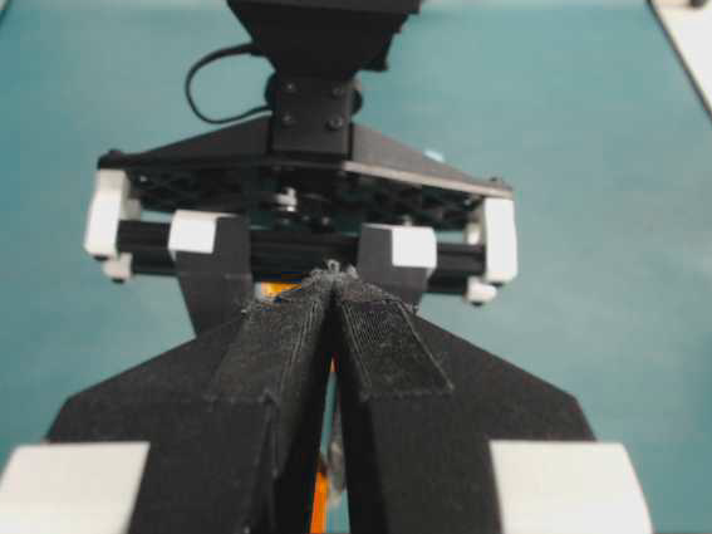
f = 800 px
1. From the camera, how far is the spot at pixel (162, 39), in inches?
Approximately 29 inches
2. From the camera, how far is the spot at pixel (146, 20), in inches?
Approximately 30 inches
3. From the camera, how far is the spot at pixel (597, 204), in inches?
Approximately 23 inches
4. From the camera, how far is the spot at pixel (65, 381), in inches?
Approximately 18 inches
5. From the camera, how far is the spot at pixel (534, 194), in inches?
Approximately 23 inches
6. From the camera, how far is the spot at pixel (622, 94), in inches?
Approximately 27 inches
